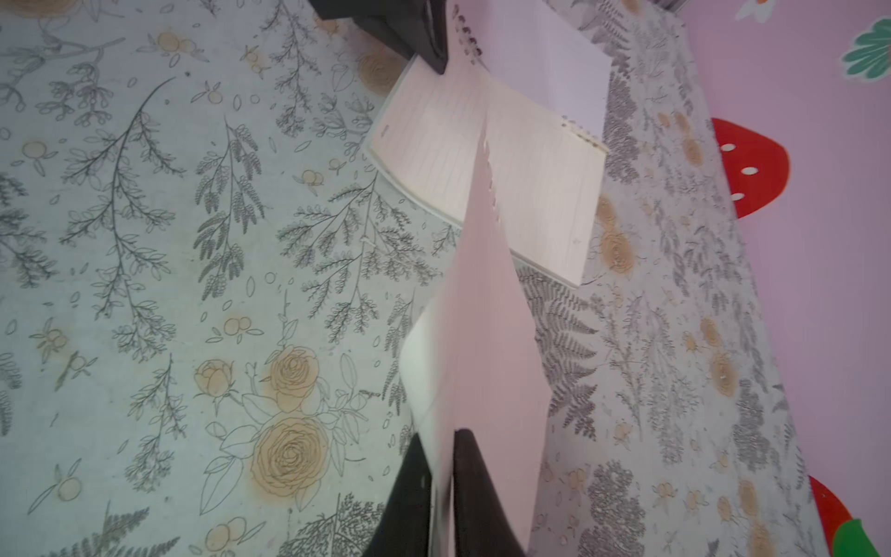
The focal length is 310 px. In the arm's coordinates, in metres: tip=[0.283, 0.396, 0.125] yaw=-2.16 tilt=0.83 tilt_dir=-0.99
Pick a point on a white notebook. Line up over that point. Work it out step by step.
White notebook: at (545, 159)
Spot straight below the gripper: (370, 409)
Gap right in the image ≈ 0.153 m
Gap up in the image ≈ 0.207 m
Image right, in the arm's axes = (cos(yaw), sin(yaw)) = (cos(-2.16), sin(-2.16)) = (-0.556, -0.831)
Image up, in the arm's axes = (-sin(yaw), cos(yaw)) = (0.831, -0.556)
Move = gap right · image right + gap up · image up = 0.153 · (-0.556, -0.831) + 0.207 · (0.831, -0.556) = (0.087, -0.242) m
Goal = tip + move = (0.283, 0.396) + (0.087, -0.242) = (0.370, 0.154) m
Length of the move = √(0.087² + (-0.242)²) = 0.257 m
Already lined up (within 0.02 m)? 0.257 ≥ 0.02, so no
